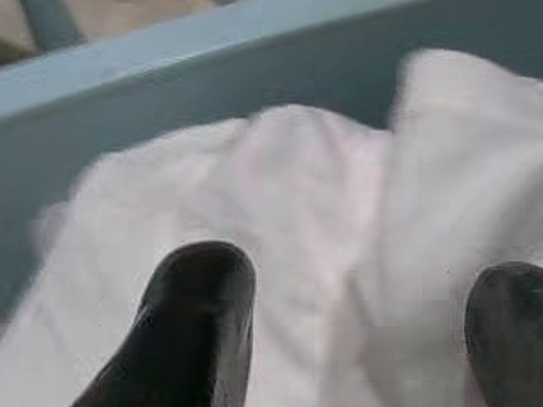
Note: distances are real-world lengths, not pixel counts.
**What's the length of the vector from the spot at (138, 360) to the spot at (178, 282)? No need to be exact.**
Around 2cm

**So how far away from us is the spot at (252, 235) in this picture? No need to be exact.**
Around 18cm

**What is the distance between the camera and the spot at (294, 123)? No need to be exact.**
Around 21cm

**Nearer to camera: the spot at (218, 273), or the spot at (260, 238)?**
The spot at (218, 273)

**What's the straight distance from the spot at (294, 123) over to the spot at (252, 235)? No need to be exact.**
Around 4cm

